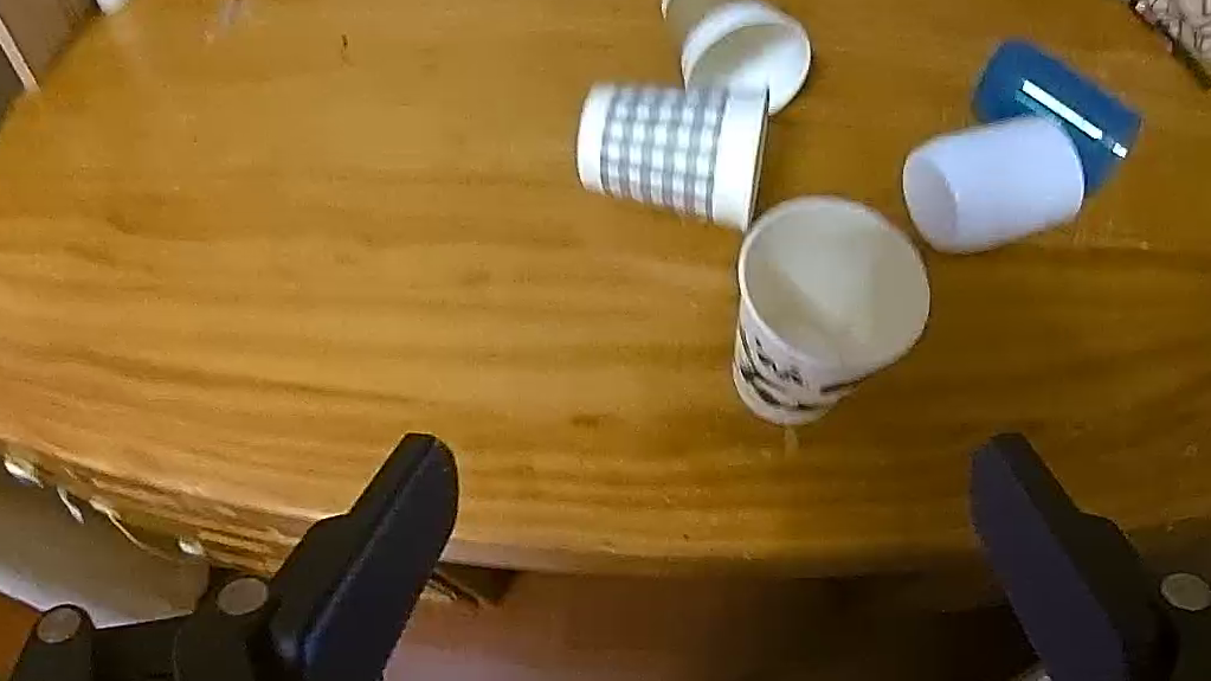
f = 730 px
Question: Is it untrue that the white plastic cup near [977, 188] is not left of the white paper cup near [688, 152]?
[1] yes
[2] no
Answer: [2]

Question: Once the picture is given a quarter turn to the right, is the white paper cup near [688, 152] positioned lower or higher than the white plastic cup near [977, 188]?
[1] higher
[2] lower
Answer: [1]

